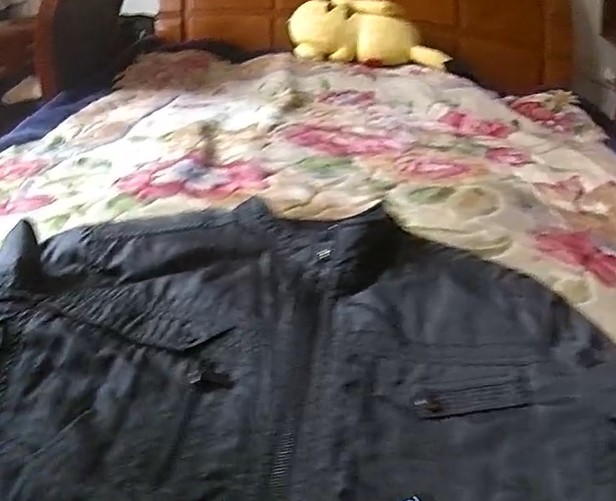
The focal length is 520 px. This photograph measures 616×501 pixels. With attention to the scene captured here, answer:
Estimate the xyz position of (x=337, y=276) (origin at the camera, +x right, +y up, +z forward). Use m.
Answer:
(0.025, -0.022, 0.453)

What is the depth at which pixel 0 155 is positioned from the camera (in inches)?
31.87

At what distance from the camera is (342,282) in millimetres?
450

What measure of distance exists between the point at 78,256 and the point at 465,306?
1.097ft

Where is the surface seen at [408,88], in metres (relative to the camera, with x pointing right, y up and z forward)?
(0.276, 0.424, 1.321)

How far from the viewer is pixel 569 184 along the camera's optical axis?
2.618ft

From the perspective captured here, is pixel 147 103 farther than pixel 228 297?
Yes

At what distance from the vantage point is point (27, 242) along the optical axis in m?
0.41

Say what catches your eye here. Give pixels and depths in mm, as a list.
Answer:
- black zip jacket (265, 418): 303 mm
- yellow plush toy (357, 31): 1427 mm
- floral bedspread (433, 157): 878 mm

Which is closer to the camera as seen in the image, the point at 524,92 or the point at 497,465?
the point at 497,465

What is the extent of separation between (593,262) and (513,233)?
107 millimetres

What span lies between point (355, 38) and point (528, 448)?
135.2 cm

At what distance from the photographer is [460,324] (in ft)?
1.32

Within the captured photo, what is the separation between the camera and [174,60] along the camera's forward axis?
4.824 feet

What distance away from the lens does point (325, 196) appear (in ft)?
2.21

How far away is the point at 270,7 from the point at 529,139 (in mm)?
1010

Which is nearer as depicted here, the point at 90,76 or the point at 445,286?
the point at 445,286

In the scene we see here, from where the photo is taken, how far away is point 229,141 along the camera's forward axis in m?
0.88
